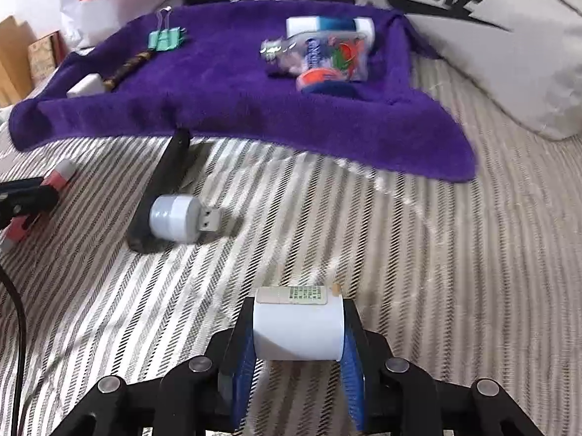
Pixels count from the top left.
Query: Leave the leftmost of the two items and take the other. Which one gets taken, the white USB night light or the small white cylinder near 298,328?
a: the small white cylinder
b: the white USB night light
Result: a: the small white cylinder
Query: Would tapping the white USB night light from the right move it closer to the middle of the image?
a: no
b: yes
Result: a: no
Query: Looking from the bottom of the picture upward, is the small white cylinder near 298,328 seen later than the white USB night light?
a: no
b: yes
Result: a: no
